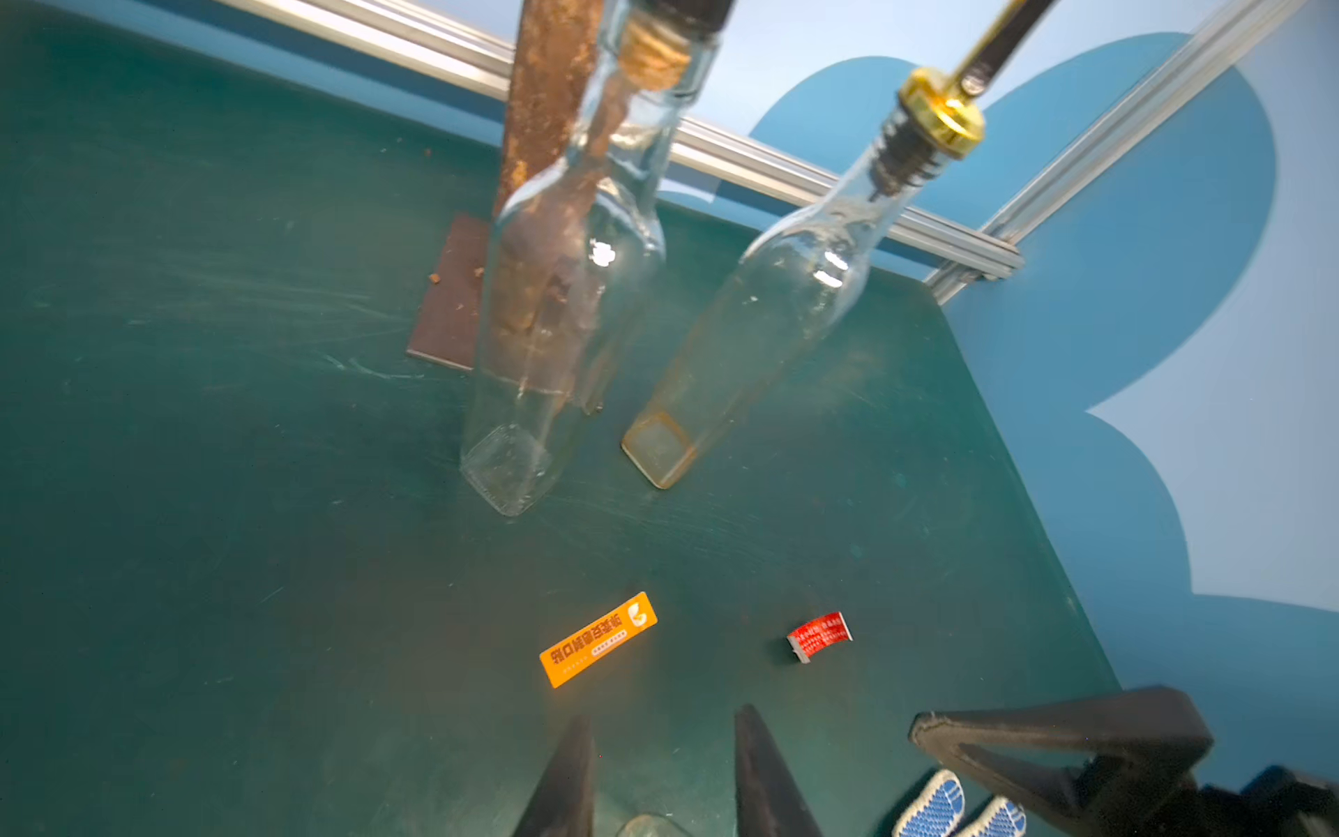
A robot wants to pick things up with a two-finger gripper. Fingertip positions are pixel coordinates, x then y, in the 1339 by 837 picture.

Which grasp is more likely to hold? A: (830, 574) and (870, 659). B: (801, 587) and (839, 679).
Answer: B

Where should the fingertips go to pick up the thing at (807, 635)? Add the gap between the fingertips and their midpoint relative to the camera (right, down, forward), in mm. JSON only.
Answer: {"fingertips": [[810, 610], [828, 656]], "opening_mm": 33, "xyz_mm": [123, 129, 363]}

